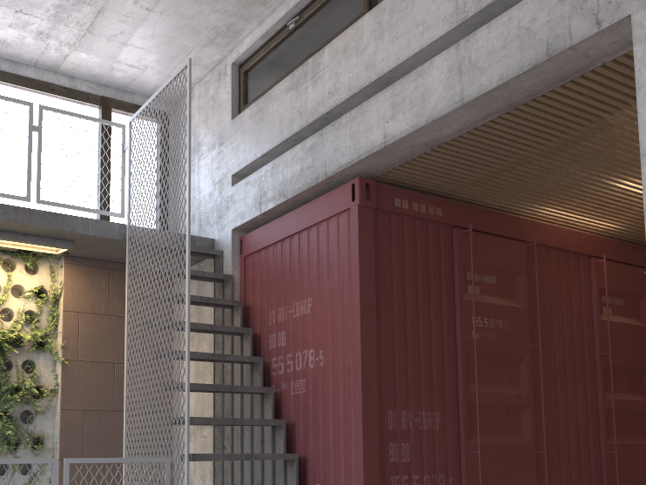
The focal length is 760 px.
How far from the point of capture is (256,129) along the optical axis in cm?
751

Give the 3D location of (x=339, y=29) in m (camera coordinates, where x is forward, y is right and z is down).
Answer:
(6.75, 0.13, -1.74)

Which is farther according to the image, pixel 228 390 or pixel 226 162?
pixel 226 162

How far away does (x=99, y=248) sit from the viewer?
760 cm

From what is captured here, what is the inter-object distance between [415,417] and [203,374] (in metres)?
2.62

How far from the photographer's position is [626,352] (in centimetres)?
778

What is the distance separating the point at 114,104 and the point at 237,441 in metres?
4.10

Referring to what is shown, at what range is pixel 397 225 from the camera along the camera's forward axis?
6392 millimetres

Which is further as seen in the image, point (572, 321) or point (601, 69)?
point (572, 321)

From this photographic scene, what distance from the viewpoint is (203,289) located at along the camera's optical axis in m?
8.00

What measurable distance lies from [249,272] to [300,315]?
1047 millimetres

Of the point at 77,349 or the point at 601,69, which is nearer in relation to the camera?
the point at 601,69

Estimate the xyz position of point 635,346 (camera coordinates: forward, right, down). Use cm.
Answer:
(789, 319, 106)

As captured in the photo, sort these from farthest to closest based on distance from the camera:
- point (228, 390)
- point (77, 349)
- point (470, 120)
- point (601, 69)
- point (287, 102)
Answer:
point (77, 349) > point (287, 102) > point (228, 390) > point (470, 120) > point (601, 69)

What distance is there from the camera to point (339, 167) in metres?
6.27

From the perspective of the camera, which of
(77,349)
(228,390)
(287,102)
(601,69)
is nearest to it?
(601,69)

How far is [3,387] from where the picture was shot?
284 inches

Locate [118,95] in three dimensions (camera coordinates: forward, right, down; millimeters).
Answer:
(8831, -2288, -1623)

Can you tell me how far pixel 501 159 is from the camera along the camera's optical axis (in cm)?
617

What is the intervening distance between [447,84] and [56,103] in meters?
4.78

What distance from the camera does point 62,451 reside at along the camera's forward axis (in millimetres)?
7245

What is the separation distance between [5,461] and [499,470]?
3.98 meters

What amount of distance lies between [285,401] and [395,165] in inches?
87.5
